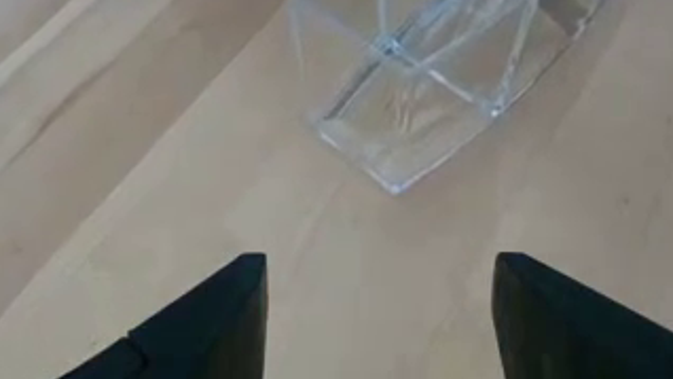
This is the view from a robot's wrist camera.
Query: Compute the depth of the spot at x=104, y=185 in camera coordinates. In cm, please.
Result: 28.5
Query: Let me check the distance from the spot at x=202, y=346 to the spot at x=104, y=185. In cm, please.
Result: 23.1
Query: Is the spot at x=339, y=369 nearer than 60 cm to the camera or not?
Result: Yes.
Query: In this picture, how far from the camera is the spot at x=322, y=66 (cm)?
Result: 31.4
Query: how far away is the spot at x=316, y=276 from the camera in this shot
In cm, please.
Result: 26.4
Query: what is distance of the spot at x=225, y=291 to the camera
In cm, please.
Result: 8.7
